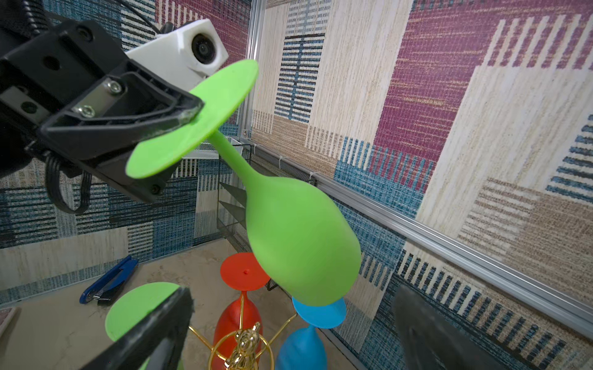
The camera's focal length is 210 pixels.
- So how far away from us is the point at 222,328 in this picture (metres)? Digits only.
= 0.321
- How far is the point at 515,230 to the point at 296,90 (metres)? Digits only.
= 0.564
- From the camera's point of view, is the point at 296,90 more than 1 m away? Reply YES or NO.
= NO.
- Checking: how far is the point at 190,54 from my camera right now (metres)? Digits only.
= 0.173
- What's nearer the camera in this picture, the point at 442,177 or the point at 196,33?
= point at 196,33
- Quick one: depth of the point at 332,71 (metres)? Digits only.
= 0.532
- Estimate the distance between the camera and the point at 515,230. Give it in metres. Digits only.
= 0.339
